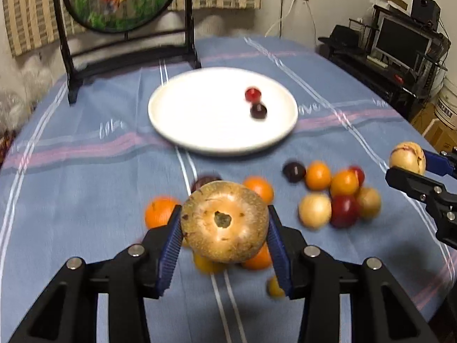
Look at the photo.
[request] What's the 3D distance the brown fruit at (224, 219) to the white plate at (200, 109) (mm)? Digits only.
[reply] 312
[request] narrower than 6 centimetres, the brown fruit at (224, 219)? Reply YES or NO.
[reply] YES.
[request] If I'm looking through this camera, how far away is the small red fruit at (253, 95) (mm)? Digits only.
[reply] 394
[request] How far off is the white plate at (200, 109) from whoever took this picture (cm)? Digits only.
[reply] 38.8
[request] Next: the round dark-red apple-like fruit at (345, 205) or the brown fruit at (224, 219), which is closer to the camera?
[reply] brown fruit
